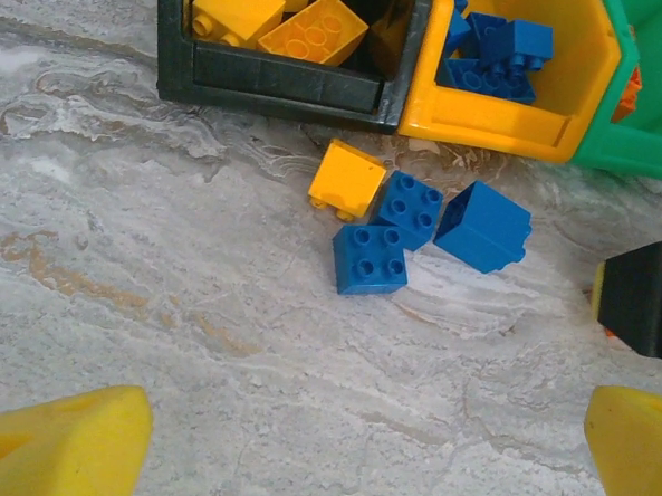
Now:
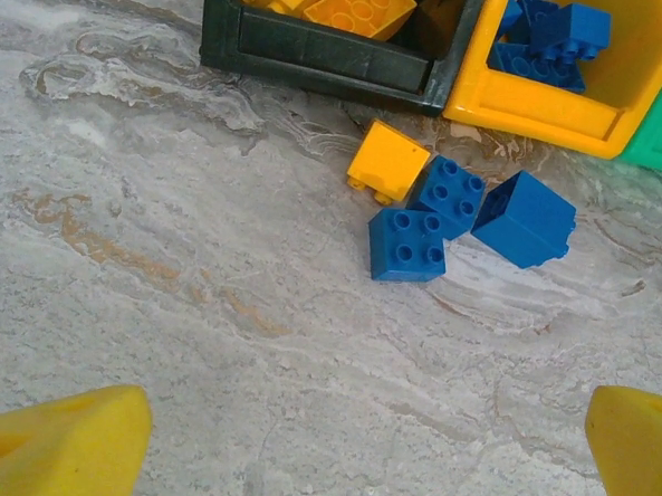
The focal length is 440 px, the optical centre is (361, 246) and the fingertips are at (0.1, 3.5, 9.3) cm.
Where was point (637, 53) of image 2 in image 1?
[580, 62]
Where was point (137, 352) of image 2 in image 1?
[110, 380]
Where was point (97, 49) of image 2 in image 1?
[58, 88]
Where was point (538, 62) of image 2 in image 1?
[489, 75]
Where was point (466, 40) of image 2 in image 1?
[413, 61]
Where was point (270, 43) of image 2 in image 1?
[225, 74]
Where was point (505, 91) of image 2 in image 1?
[455, 106]
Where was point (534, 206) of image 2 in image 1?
[490, 214]
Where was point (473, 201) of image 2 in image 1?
[431, 213]
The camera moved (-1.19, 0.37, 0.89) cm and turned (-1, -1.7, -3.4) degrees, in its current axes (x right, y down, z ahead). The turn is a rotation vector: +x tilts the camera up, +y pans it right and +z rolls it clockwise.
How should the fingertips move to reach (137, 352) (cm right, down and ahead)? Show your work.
Match in image 1: (110, 380)
Lens distortion: small, but the point shifts too little to triangulate reliably
Depth by eye: about 17.4 cm
Right of the camera = (x - centre x) * depth / focal length = (137 - 361) * 17.4 / 440 = -8.9 cm
Down from the camera = (y - centre y) * depth / focal length = (352 - 246) * 17.4 / 440 = 4.2 cm
Offset = (right, down, depth) - fingertips = (-8.9, 4.2, 17.4) - (0.1, 3.5, 9.3) = (-9.0, 0.7, 8.1) cm
Would closing now pinch that exact spot? no
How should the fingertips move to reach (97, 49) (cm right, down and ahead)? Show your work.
Match in image 1: (58, 88)
Lens distortion: small
With the camera's turn undone = (58, 88) rotated by (1, 1.7, 3.4) degrees = (85, 65)
Disparity in y = 65 - 49 = 16 px
Pixels from centre = 65 - 246 = -181 px
Depth = (focal length * move down - pixels from centre * move ahead) / disparity = (440 * 0.37 - (-181) * 0.89) / 16 = (162.8 - (-161.09)) / 16 = 323.89 / 16 = 20.2 cm
Right of the camera: about -12.3 cm
Down from the camera: about -9.2 cm
Offset = (right, down, depth) - fingertips = (-12.3, -9.2, 20.2) - (0.1, 3.5, 9.3) = (-12.4, -12.7, 10.9) cm
Would closing now pinch that exact spot? no
